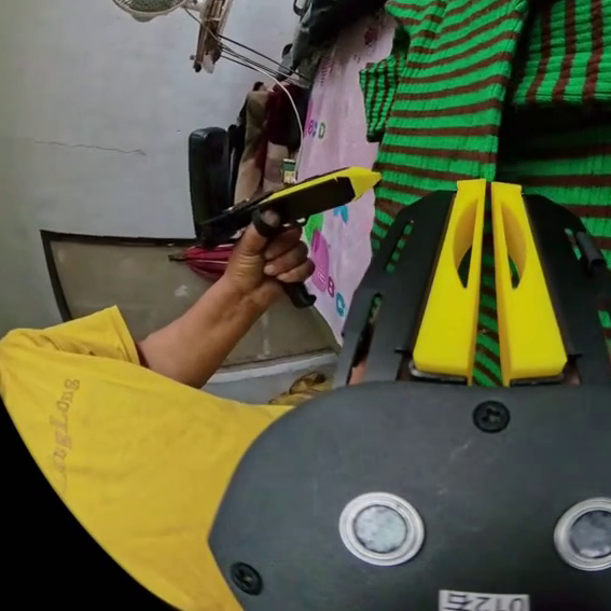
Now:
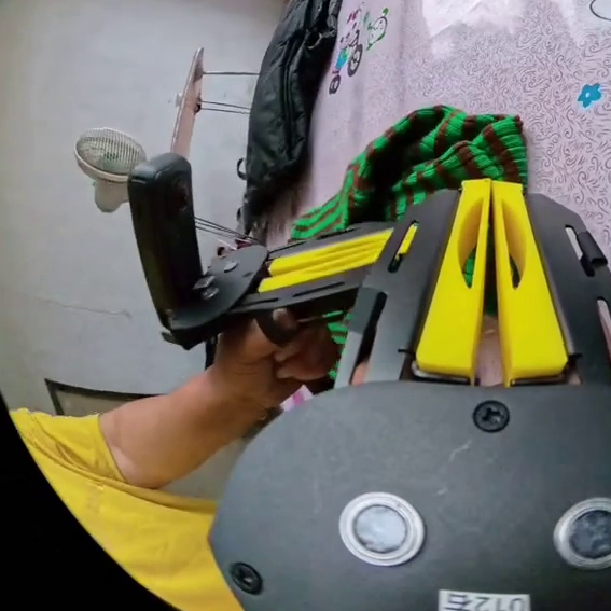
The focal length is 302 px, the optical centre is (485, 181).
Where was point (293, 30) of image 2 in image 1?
out of view
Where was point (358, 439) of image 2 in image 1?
on the gripper
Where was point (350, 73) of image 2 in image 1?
out of view
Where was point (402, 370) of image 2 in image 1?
on the gripper
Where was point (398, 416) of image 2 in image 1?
on the gripper
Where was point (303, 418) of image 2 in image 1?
on the gripper
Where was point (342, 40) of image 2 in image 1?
out of view
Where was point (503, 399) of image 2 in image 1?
on the gripper
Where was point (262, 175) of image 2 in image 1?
out of view
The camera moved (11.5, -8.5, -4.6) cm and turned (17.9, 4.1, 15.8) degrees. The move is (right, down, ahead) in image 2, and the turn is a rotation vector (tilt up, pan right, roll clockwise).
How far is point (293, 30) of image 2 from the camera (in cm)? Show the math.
Same point in image 1: out of view, so can't triangulate
Depth ≈ 52.8 cm
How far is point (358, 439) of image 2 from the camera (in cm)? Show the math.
Same point in image 1: it moves with the camera, so can't triangulate
Depth ≈ 3.8 cm
